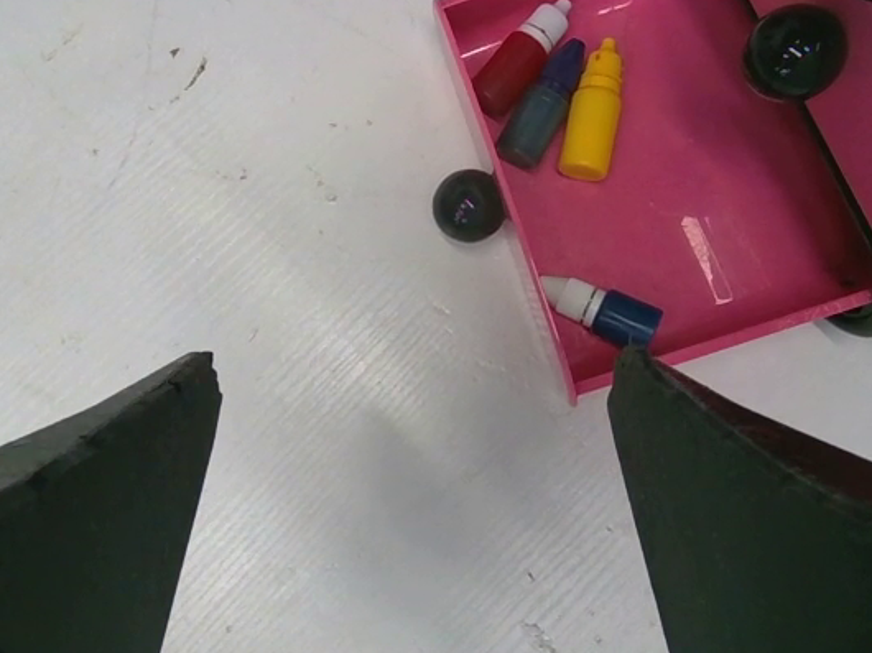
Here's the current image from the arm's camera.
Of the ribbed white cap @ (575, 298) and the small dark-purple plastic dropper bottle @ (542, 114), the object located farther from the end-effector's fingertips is the small dark-purple plastic dropper bottle.
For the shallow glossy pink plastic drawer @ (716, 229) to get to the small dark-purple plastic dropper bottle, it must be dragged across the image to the left.
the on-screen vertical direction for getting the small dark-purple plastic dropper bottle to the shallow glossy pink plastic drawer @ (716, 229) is down
